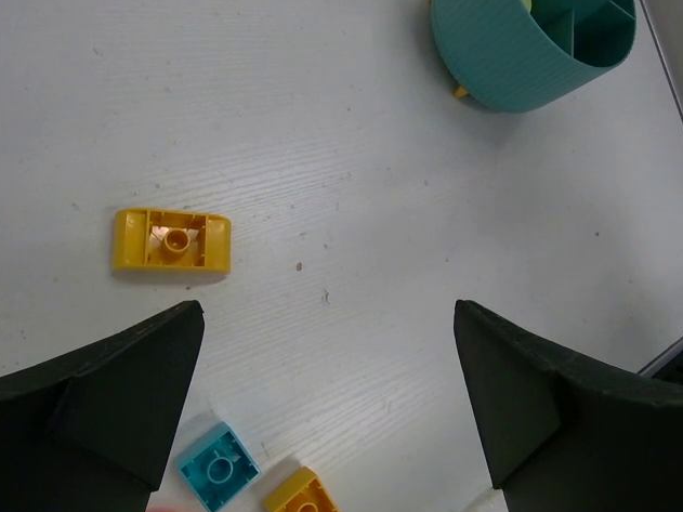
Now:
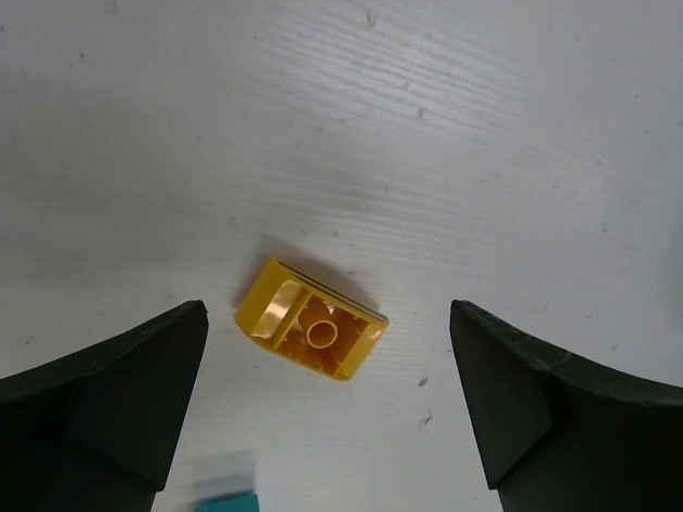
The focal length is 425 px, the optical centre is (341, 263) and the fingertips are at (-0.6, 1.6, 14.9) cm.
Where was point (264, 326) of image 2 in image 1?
[130, 251]
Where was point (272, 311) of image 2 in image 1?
[129, 237]
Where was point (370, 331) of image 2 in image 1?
[214, 226]
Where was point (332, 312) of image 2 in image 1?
[174, 219]
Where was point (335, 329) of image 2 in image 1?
[185, 233]
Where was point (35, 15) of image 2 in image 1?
out of view
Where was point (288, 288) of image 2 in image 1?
[132, 216]
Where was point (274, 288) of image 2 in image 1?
[123, 222]
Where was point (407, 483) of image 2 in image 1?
[350, 359]
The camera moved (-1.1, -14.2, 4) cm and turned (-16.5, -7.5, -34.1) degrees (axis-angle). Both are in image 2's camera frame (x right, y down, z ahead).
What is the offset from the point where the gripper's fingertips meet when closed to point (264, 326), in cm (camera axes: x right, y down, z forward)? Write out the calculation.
In image 1: (130, 251)
Lens distortion: small
Without the rotation = (130, 251) rotated by (16.5, 7.5, 34.1) degrees = (258, 27)
Disparity in y = 27 - 326 = -299 px
Pixels from centre = 27 - 263 = -236 px
Depth = (focal length * move down - pixels from centre * move ahead) / disparity = (425 * (-14.2) - (-236) * 4) / (-299) = (-6035 - (-944)) / (-299) = -5091 / (-299) = 17.0 cm
Right of the camera = (x - centre x) * depth / focal length = (264 - 341) * 17.0 / 425 = -3.1 cm
Down from the camera = (y - centre y) * depth / focal length = (326 - 263) * 17.0 / 425 = 2.5 cm
From the fingertips = (right, down, depth) - fingertips = (-3.1, 2.5, 17.0) - (-0.6, 1.6, 14.9) = (-2.5, 0.9, 2.1) cm
Would the fingertips close on that exact spot? no
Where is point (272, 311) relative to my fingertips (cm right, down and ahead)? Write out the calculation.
In image 1: (129, 237)
Lens distortion: small
Without the rotation = (129, 237) rotated by (16.5, 7.5, 34.1) degrees = (264, 13)
Disparity in y = 13 - 311 = -298 px
Pixels from centre = 13 - 263 = -250 px
Depth = (focal length * move down - pixels from centre * move ahead) / disparity = (425 * (-14.2) - (-250) * 4) / (-298) = (-6035 - (-1000)) / (-298) = -5035 / (-298) = 16.9 cm
Right of the camera = (x - centre x) * depth / focal length = (272 - 341) * 16.9 / 425 = -2.7 cm
Down from the camera = (y - centre y) * depth / focal length = (311 - 263) * 16.9 / 425 = 1.9 cm
From the fingertips = (right, down, depth) - fingertips = (-2.7, 1.9, 16.9) - (-0.6, 1.6, 14.9) = (-2.1, 0.3, 2.0) cm
Would the fingertips close on that exact spot? maybe
